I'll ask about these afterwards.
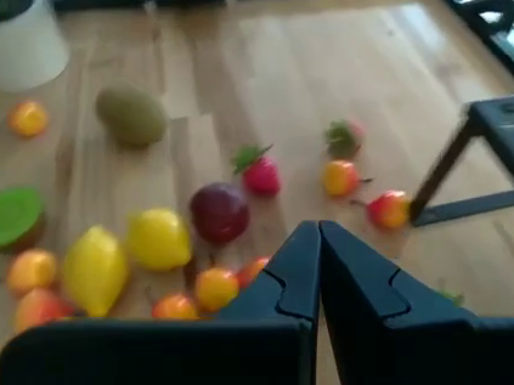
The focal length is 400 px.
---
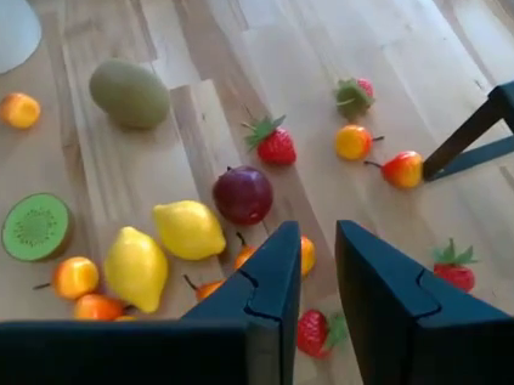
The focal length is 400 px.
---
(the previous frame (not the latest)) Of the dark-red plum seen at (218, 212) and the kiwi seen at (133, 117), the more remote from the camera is the kiwi.
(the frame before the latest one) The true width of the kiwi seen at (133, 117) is 2.2 in.
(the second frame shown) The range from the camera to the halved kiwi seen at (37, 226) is 11.4 in.
